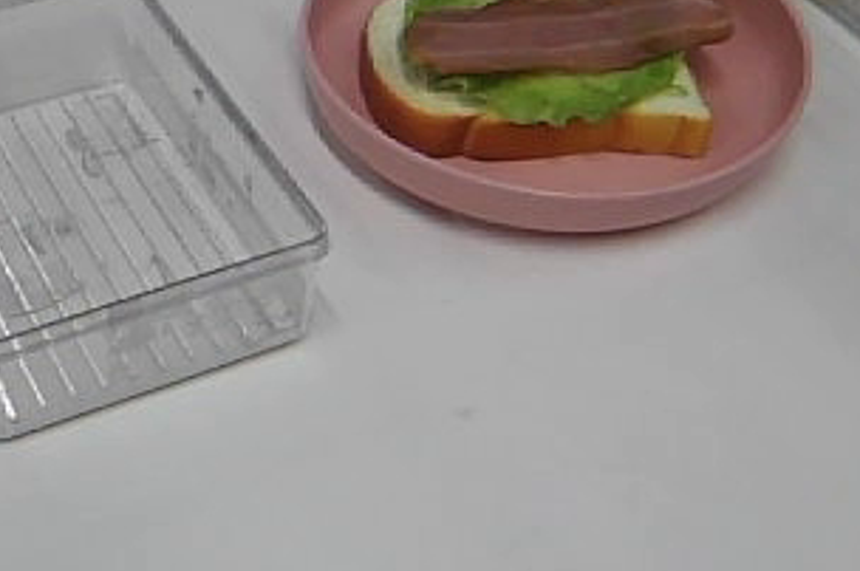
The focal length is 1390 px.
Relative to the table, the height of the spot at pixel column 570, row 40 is 3.9 cm.
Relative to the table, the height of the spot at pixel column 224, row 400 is 0.0 cm.
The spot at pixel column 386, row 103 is 1.6 cm above the table.
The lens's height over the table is 35.9 cm.
